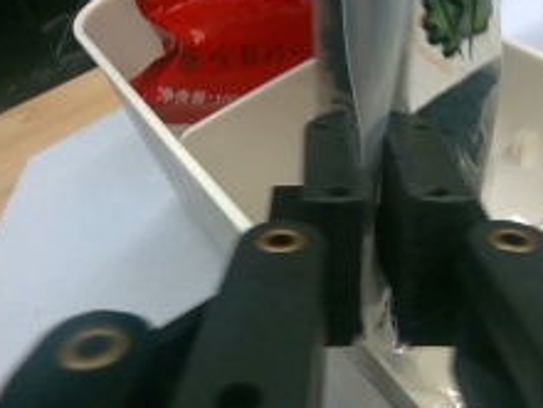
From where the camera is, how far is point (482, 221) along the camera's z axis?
79 millimetres

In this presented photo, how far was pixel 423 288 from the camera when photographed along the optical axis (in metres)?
0.084

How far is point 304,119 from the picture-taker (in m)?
0.207

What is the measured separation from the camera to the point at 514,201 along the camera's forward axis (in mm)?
211

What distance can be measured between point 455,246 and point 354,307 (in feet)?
0.062

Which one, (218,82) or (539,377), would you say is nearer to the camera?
(539,377)

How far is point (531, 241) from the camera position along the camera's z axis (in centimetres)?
7.3

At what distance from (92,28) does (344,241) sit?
0.535 feet

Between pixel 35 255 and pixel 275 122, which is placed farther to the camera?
pixel 35 255

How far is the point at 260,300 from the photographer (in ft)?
0.220

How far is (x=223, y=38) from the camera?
197mm

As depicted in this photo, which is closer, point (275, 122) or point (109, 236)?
point (275, 122)

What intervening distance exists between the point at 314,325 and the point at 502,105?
7.59 inches

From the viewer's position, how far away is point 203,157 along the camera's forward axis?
0.193 m

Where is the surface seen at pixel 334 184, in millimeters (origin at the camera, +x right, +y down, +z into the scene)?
(10, -3, 87)

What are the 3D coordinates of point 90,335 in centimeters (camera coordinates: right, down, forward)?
(-2.1, 1.5, 6.7)

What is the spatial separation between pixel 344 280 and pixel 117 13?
17.2 cm

